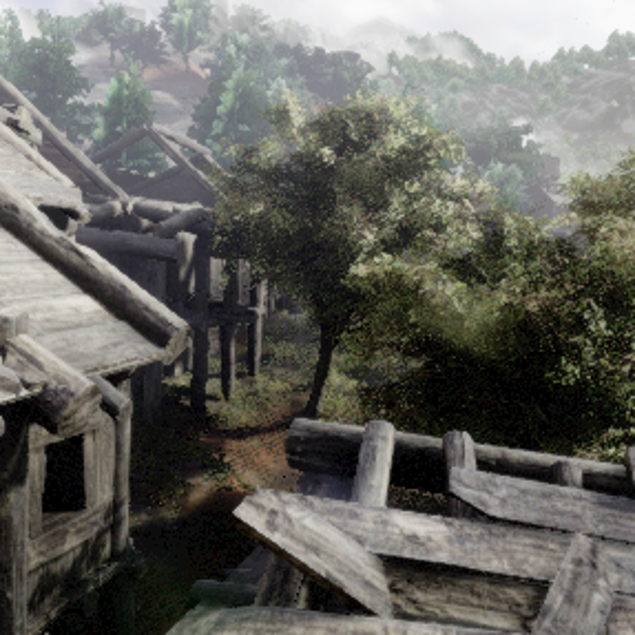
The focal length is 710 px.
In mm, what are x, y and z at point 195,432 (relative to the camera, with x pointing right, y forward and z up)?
(-3343, 20433, -3355)

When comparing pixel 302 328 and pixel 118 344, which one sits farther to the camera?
pixel 302 328

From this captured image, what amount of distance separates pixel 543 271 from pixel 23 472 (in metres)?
8.77

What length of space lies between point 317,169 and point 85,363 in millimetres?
12637

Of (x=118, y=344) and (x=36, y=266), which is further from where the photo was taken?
(x=36, y=266)

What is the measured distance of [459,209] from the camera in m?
18.2

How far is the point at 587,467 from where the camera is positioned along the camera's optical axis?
4.97 metres

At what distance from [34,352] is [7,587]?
2334 millimetres

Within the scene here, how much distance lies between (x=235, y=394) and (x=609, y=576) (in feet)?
68.6

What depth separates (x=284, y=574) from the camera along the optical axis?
16.4 feet

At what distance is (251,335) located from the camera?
1026 inches

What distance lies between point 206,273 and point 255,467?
5948 mm

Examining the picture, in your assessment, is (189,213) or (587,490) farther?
(189,213)

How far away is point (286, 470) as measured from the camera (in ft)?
64.1

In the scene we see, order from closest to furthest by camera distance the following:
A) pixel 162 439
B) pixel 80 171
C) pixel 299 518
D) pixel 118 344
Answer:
pixel 299 518
pixel 118 344
pixel 162 439
pixel 80 171

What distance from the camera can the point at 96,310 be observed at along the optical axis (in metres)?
8.60

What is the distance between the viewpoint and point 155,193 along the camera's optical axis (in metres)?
37.0

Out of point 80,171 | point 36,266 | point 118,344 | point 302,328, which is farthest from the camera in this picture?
point 302,328

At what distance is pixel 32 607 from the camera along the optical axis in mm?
7766

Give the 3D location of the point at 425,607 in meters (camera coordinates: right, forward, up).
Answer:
(0.65, 4.00, -1.73)

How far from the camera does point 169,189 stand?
121 ft

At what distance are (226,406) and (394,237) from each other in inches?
347

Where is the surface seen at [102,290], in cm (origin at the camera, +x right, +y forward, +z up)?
(-246, 884, 25)
